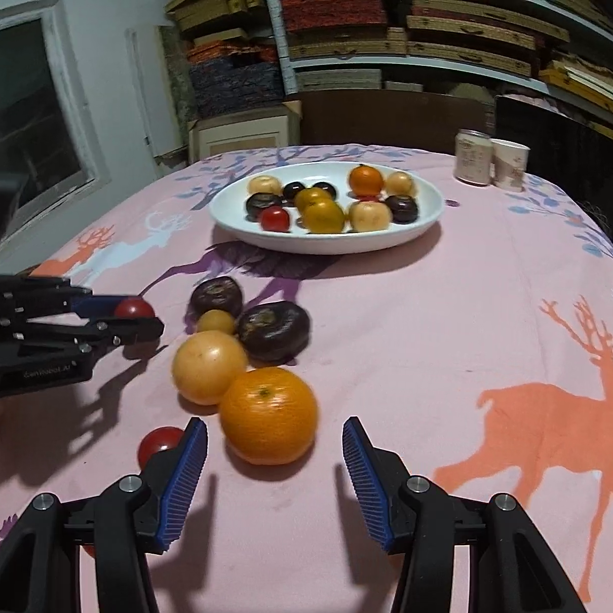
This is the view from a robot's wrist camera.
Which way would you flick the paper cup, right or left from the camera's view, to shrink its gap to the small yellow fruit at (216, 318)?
left
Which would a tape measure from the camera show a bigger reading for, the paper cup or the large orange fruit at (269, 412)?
the paper cup
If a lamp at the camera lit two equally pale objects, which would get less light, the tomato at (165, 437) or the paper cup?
the paper cup
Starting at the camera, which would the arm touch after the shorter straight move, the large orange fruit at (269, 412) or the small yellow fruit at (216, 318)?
the large orange fruit
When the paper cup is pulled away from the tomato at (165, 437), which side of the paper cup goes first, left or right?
right
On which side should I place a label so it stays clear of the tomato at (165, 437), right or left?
right
